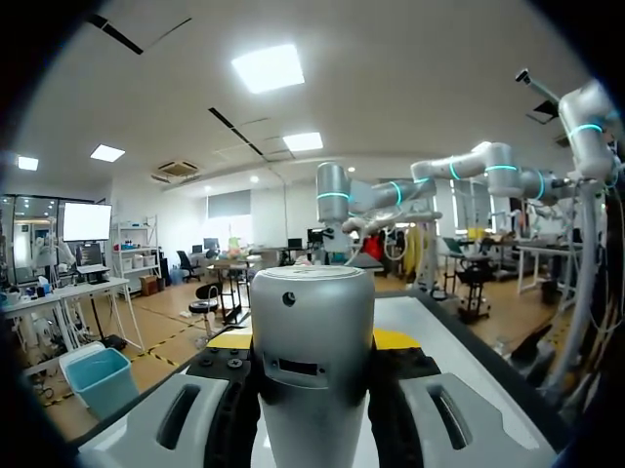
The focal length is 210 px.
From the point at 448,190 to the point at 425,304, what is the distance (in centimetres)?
551.8

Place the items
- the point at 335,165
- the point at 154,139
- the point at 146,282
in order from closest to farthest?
1. the point at 335,165
2. the point at 154,139
3. the point at 146,282

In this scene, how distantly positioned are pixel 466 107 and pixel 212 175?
4.980 metres

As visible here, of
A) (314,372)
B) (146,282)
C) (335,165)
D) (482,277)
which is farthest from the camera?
(146,282)

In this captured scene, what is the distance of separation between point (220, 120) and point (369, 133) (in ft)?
7.517

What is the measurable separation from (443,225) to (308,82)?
4874 millimetres

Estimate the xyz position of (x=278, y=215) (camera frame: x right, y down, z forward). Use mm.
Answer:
(-1008, -661, 5331)

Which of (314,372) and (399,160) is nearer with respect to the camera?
(314,372)

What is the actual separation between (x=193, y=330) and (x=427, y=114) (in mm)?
4171

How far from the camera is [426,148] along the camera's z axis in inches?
133.16

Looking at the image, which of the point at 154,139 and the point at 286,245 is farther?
the point at 286,245

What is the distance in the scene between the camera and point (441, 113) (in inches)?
82.21

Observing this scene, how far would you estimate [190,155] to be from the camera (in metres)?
3.011

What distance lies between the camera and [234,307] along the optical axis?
245.0 cm

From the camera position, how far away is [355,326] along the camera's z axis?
0.235 ft

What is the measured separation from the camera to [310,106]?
2206 millimetres

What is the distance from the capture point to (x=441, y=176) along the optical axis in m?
0.715

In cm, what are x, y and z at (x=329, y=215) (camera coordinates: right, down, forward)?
(3.6, -7.5, 60.9)

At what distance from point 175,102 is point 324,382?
2.720 metres

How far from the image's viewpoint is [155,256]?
150.76 inches

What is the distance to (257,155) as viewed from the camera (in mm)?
3624

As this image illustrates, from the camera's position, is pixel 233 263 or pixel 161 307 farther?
pixel 161 307

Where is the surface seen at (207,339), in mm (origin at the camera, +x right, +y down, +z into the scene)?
(-1162, 1047, 1786)
